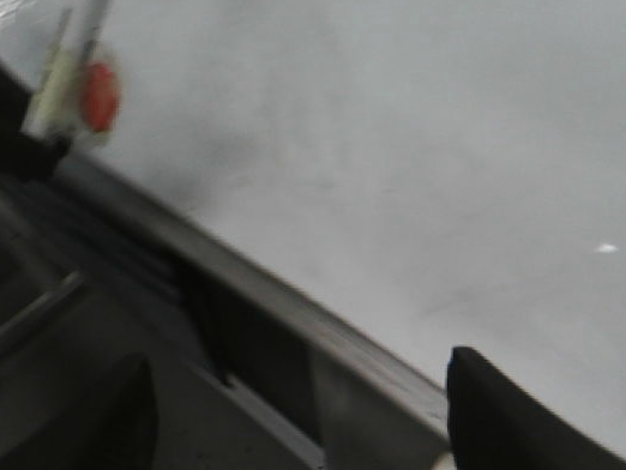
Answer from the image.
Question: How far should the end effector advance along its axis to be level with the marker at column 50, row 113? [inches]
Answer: 6.0 in.

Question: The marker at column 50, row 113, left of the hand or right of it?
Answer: Left.

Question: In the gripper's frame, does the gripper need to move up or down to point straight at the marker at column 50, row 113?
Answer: Up.

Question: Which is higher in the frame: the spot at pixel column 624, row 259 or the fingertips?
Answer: The spot at pixel column 624, row 259.

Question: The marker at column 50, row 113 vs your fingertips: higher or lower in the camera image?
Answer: Higher.

